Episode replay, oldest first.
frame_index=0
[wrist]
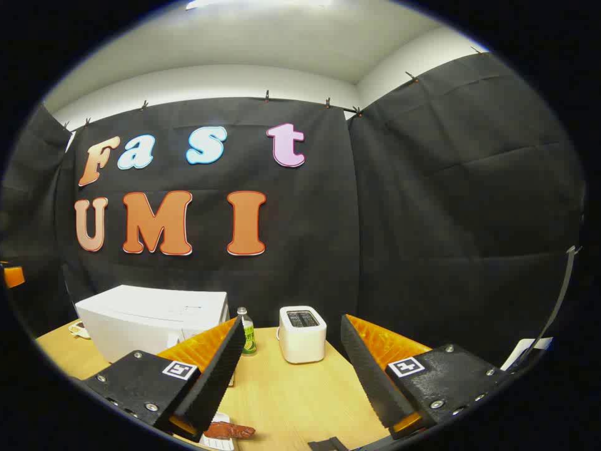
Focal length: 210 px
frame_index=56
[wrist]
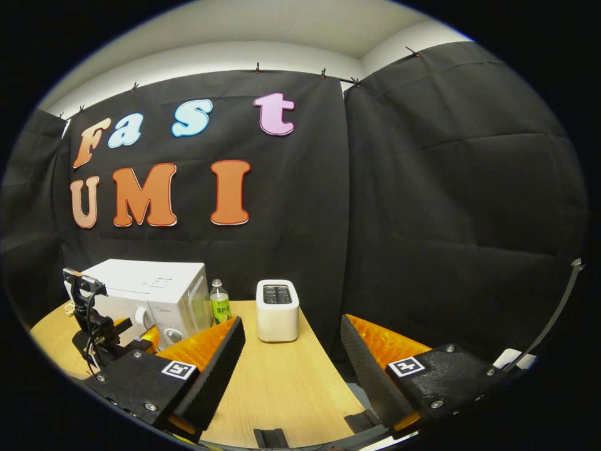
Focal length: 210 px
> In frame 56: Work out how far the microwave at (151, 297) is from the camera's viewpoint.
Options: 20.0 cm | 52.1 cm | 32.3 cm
32.3 cm
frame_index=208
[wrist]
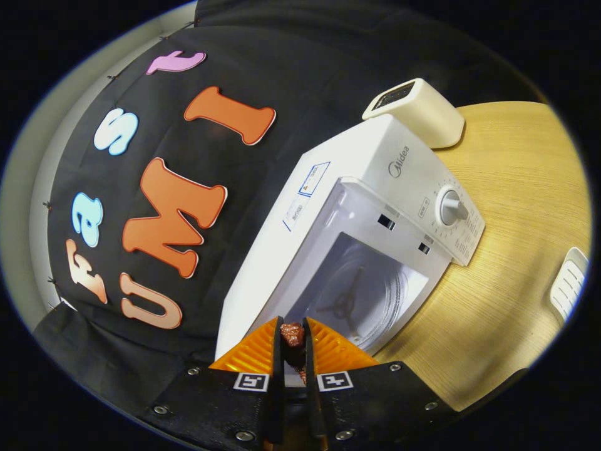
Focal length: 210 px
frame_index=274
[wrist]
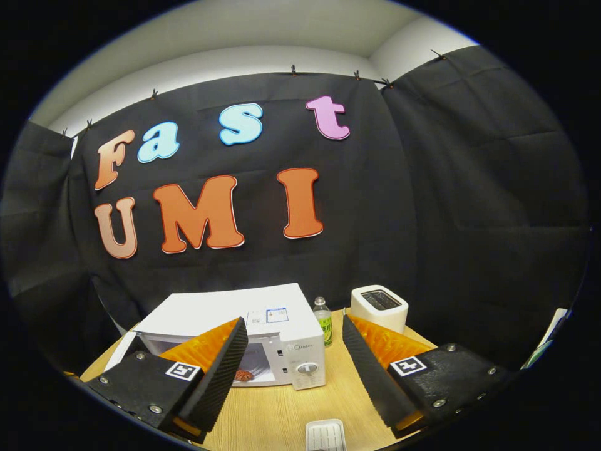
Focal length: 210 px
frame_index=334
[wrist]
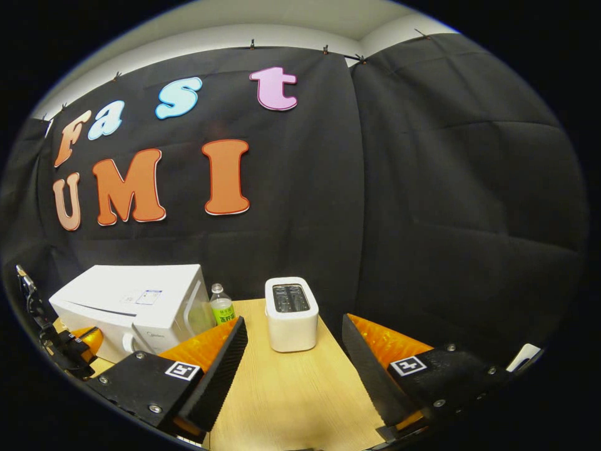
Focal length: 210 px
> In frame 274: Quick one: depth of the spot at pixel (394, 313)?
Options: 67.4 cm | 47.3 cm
47.3 cm
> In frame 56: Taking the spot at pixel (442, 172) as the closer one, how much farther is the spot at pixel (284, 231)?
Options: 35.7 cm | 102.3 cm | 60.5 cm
35.7 cm
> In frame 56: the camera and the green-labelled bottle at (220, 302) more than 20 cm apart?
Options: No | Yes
Yes
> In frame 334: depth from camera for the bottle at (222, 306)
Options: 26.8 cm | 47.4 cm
47.4 cm
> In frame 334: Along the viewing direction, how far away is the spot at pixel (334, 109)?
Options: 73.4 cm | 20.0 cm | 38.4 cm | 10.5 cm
73.4 cm
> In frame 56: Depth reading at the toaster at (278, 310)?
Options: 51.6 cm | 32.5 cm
51.6 cm
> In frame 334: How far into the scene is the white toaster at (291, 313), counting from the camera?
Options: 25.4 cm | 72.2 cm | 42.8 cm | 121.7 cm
42.8 cm
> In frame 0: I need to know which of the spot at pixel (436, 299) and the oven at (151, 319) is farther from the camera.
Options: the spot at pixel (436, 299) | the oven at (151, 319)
the spot at pixel (436, 299)
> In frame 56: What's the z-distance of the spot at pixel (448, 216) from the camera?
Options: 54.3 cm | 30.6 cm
54.3 cm
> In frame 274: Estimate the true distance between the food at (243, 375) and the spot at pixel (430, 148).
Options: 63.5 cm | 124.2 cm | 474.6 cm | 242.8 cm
124.2 cm
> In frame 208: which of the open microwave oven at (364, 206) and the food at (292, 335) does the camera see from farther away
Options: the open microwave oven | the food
the open microwave oven
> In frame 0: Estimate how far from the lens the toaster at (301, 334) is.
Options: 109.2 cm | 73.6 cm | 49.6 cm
49.6 cm
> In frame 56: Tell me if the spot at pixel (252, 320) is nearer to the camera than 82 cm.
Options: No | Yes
Yes
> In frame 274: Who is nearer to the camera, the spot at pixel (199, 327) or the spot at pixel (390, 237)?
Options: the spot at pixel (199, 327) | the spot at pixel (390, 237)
the spot at pixel (199, 327)
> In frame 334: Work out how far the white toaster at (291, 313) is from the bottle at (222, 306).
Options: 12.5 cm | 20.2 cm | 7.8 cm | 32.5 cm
20.2 cm
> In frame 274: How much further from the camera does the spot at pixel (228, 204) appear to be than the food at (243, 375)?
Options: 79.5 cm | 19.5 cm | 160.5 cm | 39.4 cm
39.4 cm
